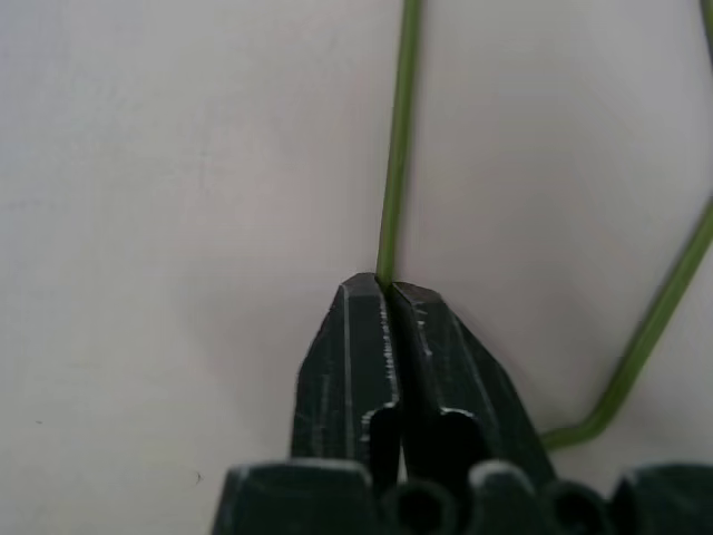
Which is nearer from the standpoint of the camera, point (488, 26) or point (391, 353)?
point (391, 353)

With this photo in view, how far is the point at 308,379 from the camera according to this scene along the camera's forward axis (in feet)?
0.210

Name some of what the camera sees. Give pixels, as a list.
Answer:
- wire hanger (392, 167)

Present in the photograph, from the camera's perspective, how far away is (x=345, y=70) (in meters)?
0.104

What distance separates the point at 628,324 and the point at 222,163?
10.3cm

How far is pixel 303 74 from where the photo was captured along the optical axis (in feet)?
0.343

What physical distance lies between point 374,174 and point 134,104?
2.42 inches

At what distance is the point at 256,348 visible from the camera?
0.352 feet

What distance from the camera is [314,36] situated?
0.104 meters

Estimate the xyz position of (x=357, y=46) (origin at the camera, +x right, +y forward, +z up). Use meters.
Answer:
(0.001, 0.103, 0.051)

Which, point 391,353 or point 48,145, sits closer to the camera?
point 391,353

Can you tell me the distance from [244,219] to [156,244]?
23 mm

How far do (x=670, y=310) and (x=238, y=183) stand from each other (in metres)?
0.105

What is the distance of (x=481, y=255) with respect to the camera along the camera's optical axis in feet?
0.339

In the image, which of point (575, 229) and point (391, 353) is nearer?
point (391, 353)

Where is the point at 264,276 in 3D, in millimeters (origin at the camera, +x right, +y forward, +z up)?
(-21, 107, -3)

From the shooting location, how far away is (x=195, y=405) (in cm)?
10.9

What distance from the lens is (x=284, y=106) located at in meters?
0.105
